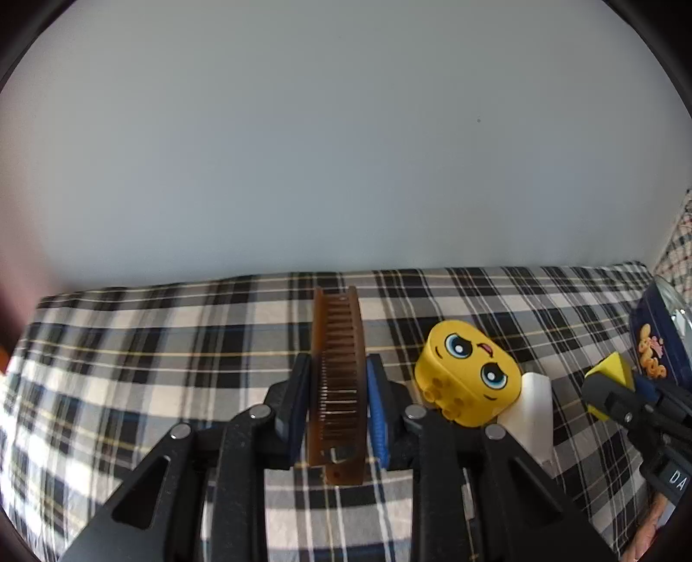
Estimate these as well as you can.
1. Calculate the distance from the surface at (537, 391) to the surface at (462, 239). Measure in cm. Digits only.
16.0
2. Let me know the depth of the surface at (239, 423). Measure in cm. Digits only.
7.2
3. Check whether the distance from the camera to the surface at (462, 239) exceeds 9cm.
Yes.
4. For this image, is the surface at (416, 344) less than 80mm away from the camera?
No.
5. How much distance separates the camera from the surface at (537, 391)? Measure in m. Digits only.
0.106
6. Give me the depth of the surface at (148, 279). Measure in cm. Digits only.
21.5
